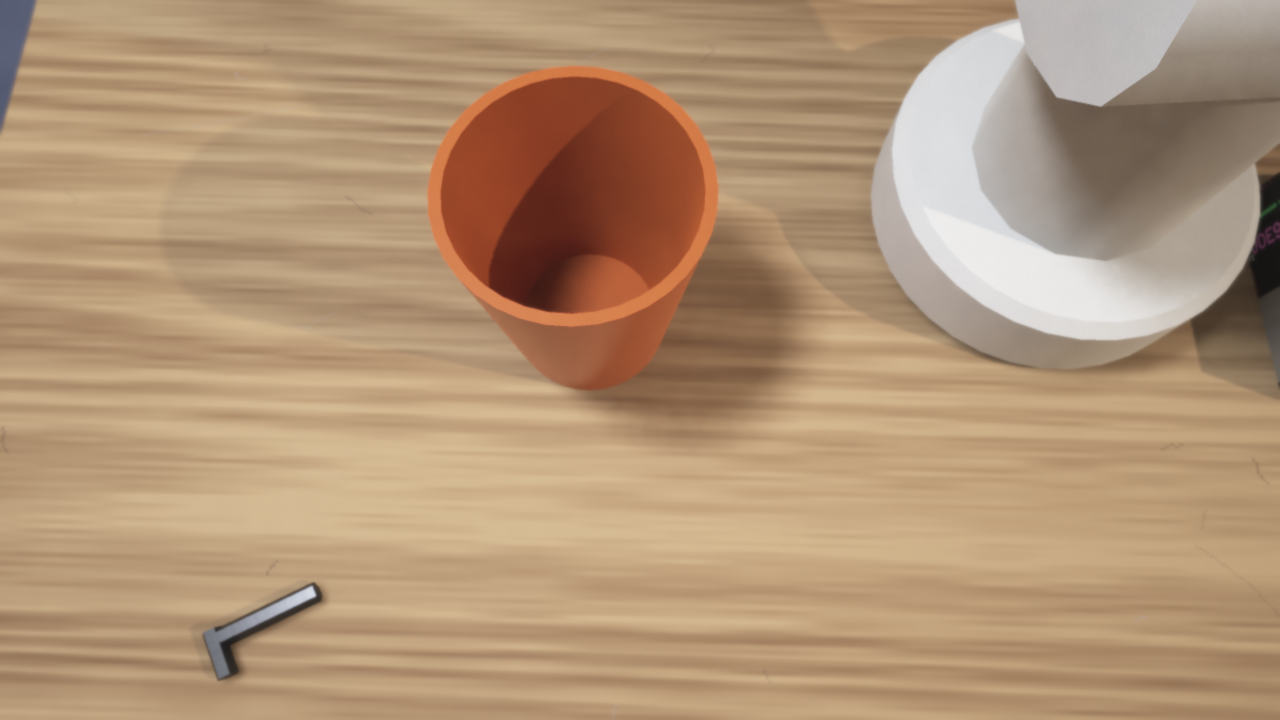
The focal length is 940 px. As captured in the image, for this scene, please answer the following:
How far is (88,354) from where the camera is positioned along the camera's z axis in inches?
11.60

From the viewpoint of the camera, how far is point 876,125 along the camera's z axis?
0.321 meters

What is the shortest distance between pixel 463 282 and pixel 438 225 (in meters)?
0.016

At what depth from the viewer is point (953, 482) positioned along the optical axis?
0.928 ft

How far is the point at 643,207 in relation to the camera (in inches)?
10.49

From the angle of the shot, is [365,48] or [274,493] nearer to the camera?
[274,493]

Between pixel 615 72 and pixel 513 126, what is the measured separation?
0.097ft

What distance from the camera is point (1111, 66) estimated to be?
17.5 centimetres

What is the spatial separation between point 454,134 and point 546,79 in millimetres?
26

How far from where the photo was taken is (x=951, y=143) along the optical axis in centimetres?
27.9

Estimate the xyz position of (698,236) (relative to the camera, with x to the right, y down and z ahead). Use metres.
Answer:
(0.013, -0.028, 0.214)

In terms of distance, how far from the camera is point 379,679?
0.265 meters

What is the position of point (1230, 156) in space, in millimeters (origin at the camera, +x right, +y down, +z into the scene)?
(134, -46, 213)

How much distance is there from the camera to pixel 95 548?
10.86 inches

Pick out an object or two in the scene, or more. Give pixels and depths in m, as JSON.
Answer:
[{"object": "cup", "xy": [575, 216], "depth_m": 0.281}]

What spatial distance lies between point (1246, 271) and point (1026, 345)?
3.59 inches

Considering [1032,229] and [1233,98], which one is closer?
[1233,98]
